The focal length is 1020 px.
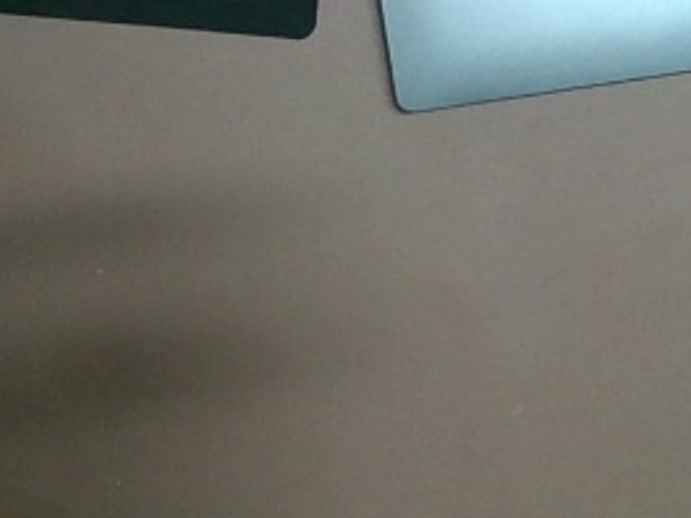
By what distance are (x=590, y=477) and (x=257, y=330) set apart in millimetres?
232

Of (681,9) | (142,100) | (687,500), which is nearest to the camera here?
(681,9)

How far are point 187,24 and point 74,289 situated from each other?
18.3 cm

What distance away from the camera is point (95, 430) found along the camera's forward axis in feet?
2.204

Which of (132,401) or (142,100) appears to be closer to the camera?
(142,100)

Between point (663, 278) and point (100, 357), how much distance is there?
1.167ft

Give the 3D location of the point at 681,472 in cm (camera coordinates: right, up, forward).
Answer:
(21.3, -13.4, 65.7)

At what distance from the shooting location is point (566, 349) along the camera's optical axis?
0.638 meters

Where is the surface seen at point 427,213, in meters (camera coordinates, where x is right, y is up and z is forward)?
(0.050, 0.029, 0.617)

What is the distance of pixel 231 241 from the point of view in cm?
63.0

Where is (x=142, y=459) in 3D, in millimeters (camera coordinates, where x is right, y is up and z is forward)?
(-133, -130, 676)

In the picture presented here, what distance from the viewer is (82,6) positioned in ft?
1.943

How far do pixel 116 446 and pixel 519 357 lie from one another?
267 mm

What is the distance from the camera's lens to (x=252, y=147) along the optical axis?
61.2cm

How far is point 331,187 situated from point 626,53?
0.191m

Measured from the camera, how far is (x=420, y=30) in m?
0.582

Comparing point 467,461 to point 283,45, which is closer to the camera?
point 283,45

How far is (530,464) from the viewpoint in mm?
661

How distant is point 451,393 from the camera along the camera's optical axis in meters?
0.651

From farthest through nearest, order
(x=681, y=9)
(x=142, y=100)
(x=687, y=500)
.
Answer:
(x=687, y=500) → (x=142, y=100) → (x=681, y=9)

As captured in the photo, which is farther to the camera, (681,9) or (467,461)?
(467,461)

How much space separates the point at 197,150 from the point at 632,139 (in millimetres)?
260

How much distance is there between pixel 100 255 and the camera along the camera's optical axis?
637 mm
